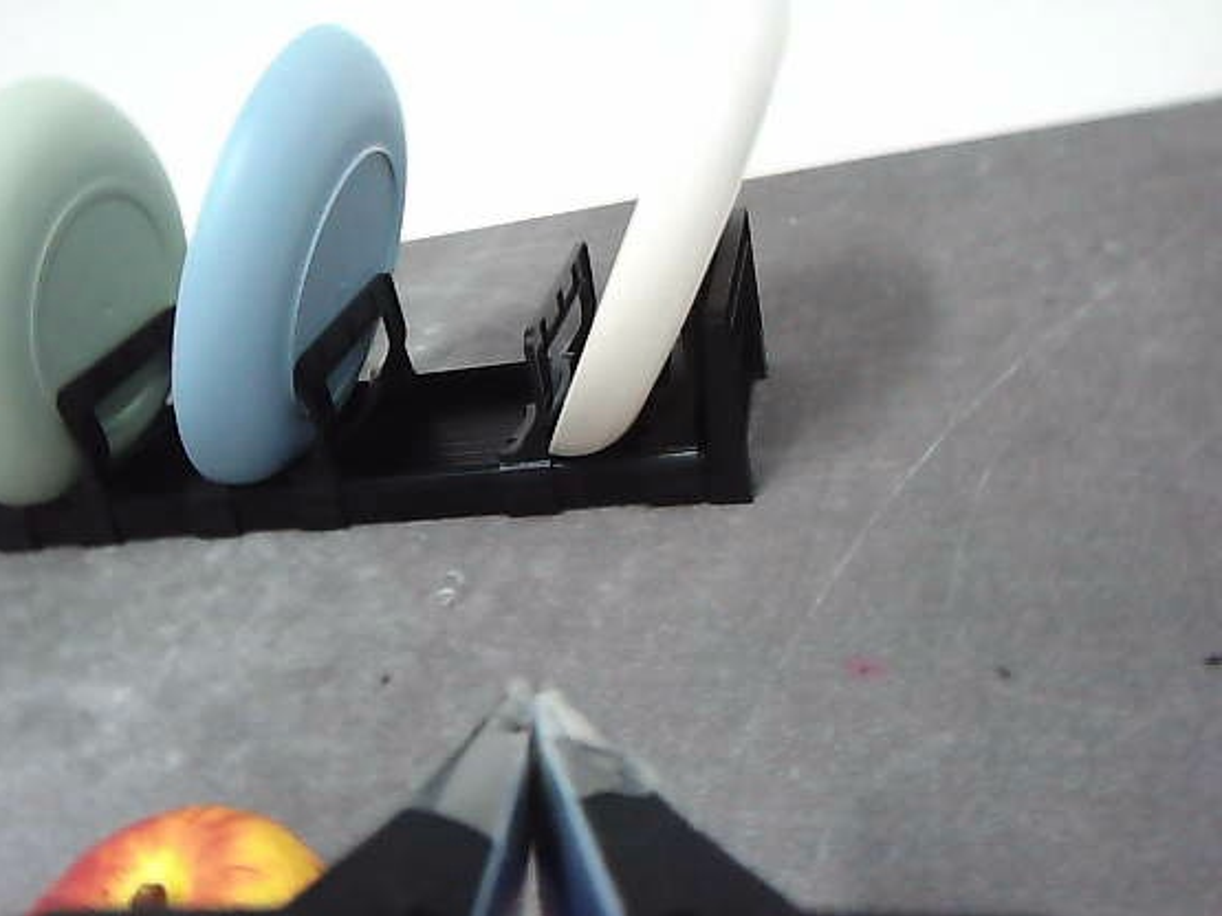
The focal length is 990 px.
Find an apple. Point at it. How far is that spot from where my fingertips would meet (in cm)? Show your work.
Where the fingertips would meet: at (534, 716), depth ~ 13.4 cm
Apple: at (177, 866), depth ~ 21.3 cm
Ahead = object depth - fingertip depth = 21.3 - 13.4 = 7.9 cm
Right of the fingertips ~ -7.6 cm
Down from the fingertips ~ 4.7 cm
Straight-line distance = sqrt(ahead**2 + right**2 + down**2) = sqrt(7.9**2 + (-7.6)**2 + 4.7**2) = 11.9 cm
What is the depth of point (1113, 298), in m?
0.447
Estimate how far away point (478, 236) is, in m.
0.765
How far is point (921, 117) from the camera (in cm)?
68.4
